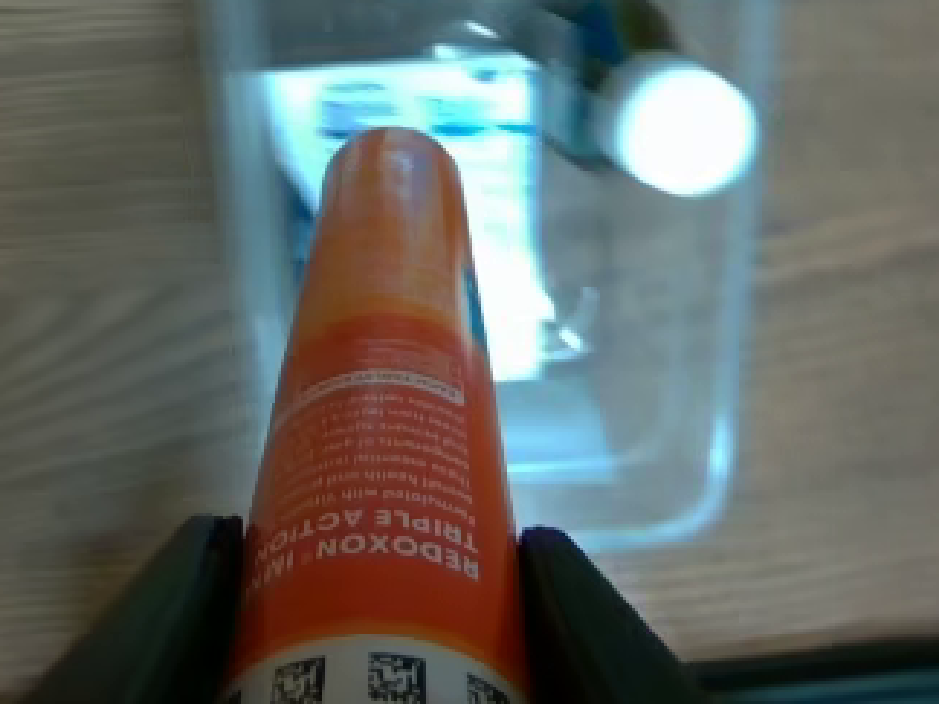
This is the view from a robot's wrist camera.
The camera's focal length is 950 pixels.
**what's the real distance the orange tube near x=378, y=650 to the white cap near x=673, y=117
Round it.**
7 inches or so.

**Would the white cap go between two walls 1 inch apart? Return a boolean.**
False

